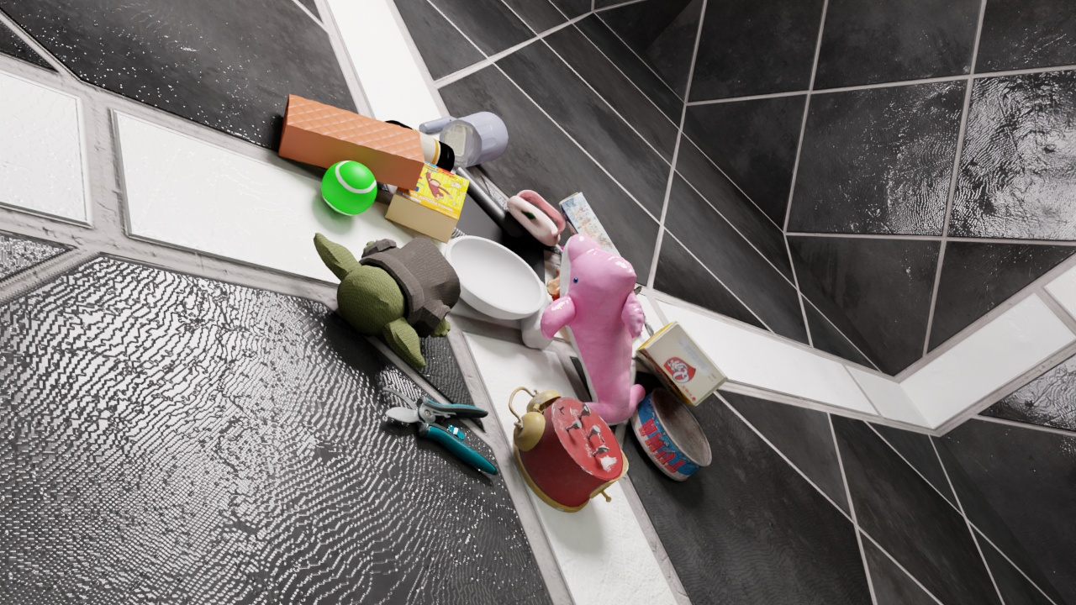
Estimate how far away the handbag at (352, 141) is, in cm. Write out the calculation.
Opposite edges: (282, 124), (424, 162)
Actual size ≈ 19.0 cm
Size in pixels = √((424 − 282)² + (162 − 124)²) = 147 px
Focal length ≈ 770 px
Depth = focal length × actual size / size in pixels = 770 × 19.0 / 147 = 99.5 cm
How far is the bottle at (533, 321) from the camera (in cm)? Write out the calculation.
Opposite edges: (544, 293), (542, 349)
Actual size ≈ 7.9 cm
Size in pixels = √((544 − 542)² + (349 − 293)²) = 56 px
Depth = focal length × actual size / size in pixels = 770 × 7.9 / 56 = 108.6 cm
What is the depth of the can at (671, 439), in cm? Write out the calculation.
Opposite edges: (646, 394), (698, 471)
Actual size ≈ 13.3 cm
Size in pixels = √((698 − 646)² + (471 − 394)²) = 93 px
Depth = focal length × actual size / size in pixels = 770 × 13.3 / 93 = 110.1 cm
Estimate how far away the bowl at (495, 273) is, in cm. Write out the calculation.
Opposite edges: (445, 244), (536, 312)
Actual size ≈ 15.2 cm
Size in pixels = √((536 − 445)² + (312 − 244)²) = 114 px
Depth = focal length × actual size / size in pixels = 770 × 15.2 / 114 = 102.7 cm
